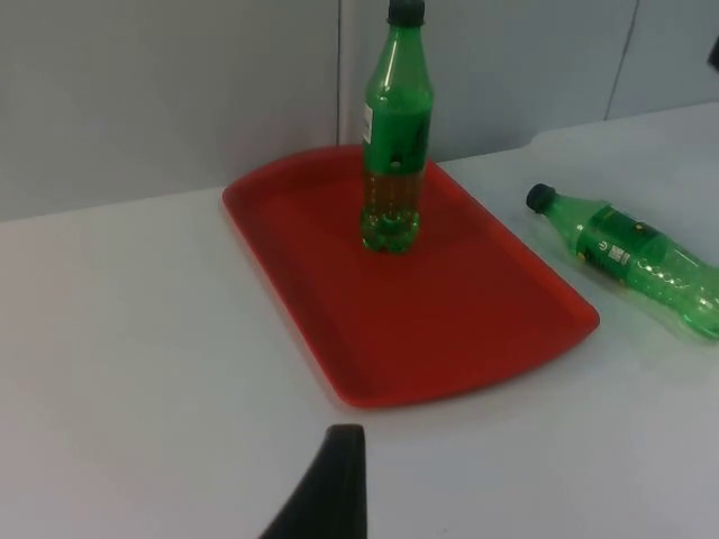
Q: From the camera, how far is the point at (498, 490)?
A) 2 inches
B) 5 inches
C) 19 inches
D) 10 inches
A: C)
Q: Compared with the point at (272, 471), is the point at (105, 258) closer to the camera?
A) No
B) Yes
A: A)
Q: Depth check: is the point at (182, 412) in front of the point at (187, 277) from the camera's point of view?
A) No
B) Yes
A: B)
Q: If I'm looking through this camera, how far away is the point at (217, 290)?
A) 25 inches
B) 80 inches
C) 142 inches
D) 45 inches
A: A)
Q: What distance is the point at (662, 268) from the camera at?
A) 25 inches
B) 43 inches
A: A)
